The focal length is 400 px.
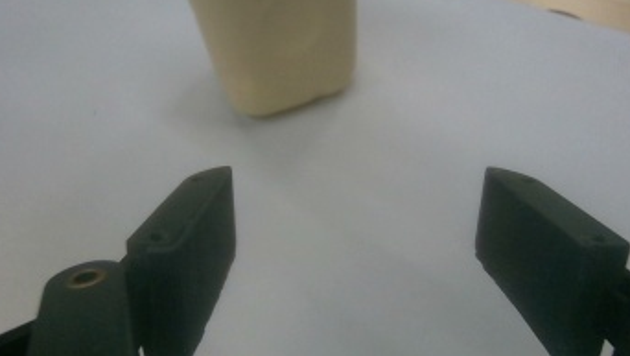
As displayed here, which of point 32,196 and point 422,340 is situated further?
point 32,196

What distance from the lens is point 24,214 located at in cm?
22.9

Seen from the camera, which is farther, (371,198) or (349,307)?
(371,198)

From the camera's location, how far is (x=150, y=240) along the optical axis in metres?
0.07

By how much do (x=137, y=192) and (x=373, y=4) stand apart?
222 millimetres

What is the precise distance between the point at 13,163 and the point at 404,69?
0.26 m

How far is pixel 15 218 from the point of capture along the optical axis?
22.8 centimetres

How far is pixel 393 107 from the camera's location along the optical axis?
249mm

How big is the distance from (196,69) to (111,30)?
0.315 feet

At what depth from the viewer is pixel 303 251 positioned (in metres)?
0.20

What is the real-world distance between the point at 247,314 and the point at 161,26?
244mm

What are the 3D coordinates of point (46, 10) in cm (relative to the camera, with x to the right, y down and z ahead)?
(-23.2, -14.5, 34.4)

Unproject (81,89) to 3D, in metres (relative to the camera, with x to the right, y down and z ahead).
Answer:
(-0.165, -0.063, 0.284)

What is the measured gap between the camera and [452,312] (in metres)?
0.18

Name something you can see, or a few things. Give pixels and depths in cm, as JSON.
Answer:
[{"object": "cup", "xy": [273, 23], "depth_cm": 19.3}]

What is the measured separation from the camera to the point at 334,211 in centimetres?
21.1

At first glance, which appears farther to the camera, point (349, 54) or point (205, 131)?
point (205, 131)

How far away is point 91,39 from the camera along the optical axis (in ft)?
1.03
